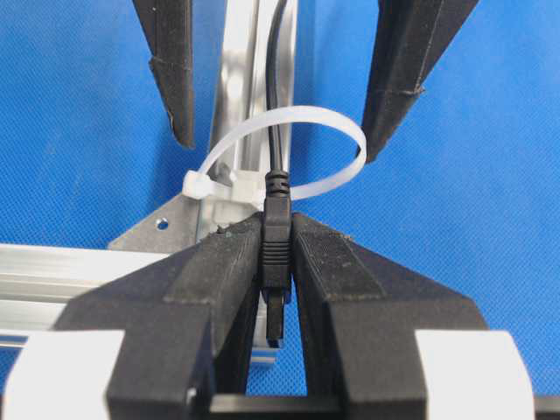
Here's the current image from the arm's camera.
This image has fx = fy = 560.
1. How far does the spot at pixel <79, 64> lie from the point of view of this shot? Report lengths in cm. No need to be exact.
25cm.
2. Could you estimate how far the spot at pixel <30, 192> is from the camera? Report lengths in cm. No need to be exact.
22cm.
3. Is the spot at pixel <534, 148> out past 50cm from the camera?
No.
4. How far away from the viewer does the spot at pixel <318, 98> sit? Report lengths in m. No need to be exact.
0.25m.
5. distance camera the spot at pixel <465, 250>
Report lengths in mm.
218mm.
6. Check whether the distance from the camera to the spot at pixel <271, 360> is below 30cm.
Yes.
